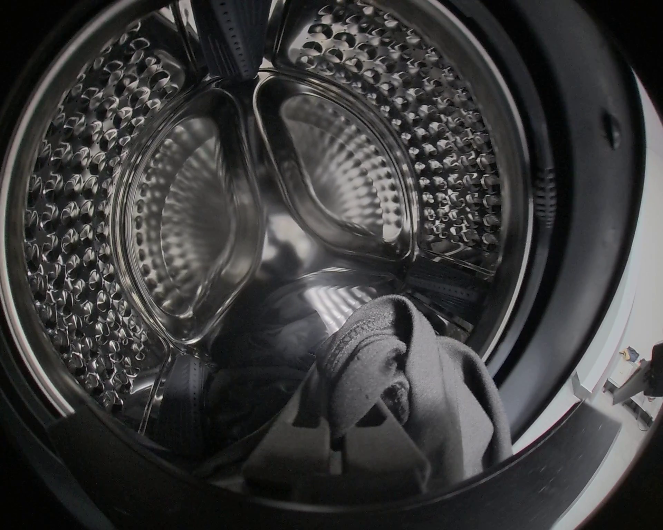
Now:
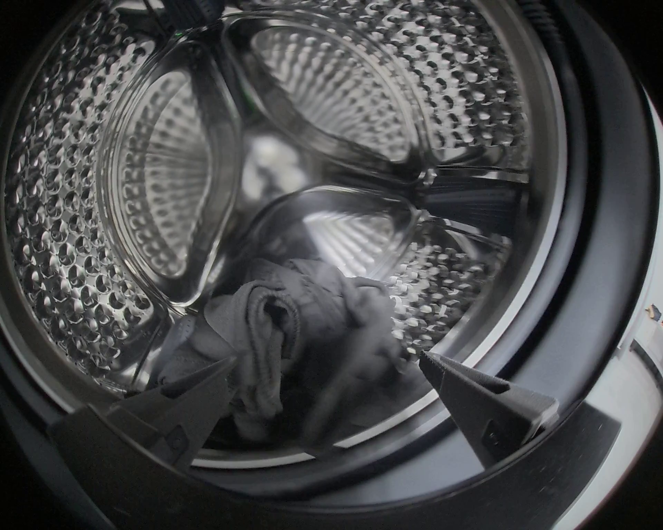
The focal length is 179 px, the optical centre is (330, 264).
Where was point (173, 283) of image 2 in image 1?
[177, 323]
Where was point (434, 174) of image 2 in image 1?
[419, 254]
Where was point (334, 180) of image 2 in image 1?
[335, 257]
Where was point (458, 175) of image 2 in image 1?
[438, 262]
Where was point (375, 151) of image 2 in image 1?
[373, 234]
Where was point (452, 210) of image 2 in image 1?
[429, 292]
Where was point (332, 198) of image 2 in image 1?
[331, 274]
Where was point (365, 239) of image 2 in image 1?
[353, 303]
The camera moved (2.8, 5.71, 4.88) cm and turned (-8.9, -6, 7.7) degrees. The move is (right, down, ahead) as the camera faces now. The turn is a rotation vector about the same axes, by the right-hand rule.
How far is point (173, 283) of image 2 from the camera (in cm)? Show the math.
In image 1: (177, 323)
Lens distortion: too large to triangulate
Depth ~ 21.3 cm
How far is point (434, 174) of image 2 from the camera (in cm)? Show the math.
In image 1: (419, 254)
Lens distortion: too large to triangulate
Depth ~ 25.8 cm
